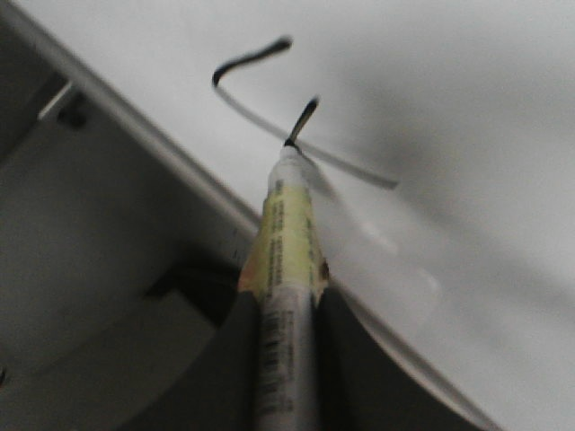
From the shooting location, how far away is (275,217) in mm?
135

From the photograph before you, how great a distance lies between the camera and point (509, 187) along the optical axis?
133mm

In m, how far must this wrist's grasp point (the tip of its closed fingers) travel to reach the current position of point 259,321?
0.019

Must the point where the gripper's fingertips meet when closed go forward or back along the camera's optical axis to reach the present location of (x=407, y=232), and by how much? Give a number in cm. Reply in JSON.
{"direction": "forward", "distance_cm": 4.9}

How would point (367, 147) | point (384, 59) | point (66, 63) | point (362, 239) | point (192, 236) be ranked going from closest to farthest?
point (384, 59), point (367, 147), point (362, 239), point (66, 63), point (192, 236)

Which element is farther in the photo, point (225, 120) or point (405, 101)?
point (225, 120)

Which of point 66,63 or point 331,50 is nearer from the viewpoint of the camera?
point 331,50

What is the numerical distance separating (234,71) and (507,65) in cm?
10.3

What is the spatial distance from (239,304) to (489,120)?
0.285 ft

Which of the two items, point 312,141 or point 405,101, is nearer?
point 405,101

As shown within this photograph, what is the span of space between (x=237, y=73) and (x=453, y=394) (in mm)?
166

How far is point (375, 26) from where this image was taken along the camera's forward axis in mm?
134

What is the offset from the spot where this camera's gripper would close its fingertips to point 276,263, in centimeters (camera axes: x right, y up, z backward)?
(-0.5, 1.6, -0.2)

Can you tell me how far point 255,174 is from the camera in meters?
0.205

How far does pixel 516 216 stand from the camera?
0.447 feet

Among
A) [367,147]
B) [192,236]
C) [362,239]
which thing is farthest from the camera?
[192,236]

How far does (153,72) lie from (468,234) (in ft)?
0.527

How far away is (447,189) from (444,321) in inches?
2.44

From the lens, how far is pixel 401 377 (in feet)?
0.248

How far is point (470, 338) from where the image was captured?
0.571 feet

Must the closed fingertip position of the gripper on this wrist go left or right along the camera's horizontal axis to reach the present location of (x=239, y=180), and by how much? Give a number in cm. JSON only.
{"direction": "left", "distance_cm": 2.6}

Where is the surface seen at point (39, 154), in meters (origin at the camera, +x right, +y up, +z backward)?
(-0.630, 0.128, -1.110)

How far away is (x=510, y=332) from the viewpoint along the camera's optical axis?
160 mm

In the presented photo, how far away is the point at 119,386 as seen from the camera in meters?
0.648

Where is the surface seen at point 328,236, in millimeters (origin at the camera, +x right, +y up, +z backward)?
(17, -14, -196)

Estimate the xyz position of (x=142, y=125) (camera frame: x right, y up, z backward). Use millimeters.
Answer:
(-80, 44, -239)
